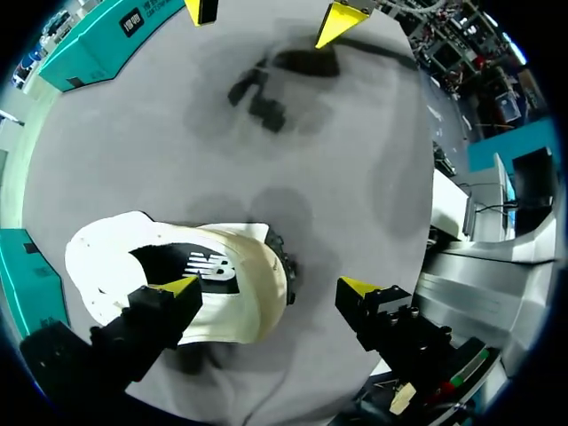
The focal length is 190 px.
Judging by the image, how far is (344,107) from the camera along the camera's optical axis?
0.738 feet

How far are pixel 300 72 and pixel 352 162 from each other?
0.513 feet

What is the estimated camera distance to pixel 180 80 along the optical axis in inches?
7.83

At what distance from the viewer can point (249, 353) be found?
195mm

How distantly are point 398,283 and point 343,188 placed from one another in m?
0.170

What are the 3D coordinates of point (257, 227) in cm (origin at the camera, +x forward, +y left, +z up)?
(19.6, 2.0, -1.6)

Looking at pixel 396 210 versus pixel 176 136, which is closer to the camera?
pixel 176 136

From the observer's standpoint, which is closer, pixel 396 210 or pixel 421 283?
pixel 396 210

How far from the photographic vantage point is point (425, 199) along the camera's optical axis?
9.28 inches

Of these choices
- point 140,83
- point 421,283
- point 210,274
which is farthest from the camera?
point 421,283

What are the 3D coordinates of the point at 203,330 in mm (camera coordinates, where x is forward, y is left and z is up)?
(114, 55, -89)

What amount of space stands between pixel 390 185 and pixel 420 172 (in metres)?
0.080

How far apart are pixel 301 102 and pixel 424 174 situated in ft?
0.757

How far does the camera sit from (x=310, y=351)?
0.204 meters

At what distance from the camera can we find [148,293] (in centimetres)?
6.3

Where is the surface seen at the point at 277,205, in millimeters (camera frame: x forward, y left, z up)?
(208, 0, 7)

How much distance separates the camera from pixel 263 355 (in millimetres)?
197

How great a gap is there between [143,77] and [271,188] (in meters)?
0.294

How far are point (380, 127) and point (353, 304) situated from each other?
0.849 feet

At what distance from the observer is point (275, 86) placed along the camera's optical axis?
0.215 meters

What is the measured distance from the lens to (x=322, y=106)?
221 millimetres

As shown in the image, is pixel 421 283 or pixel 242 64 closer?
pixel 242 64

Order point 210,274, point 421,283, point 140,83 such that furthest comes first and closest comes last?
1. point 421,283
2. point 140,83
3. point 210,274
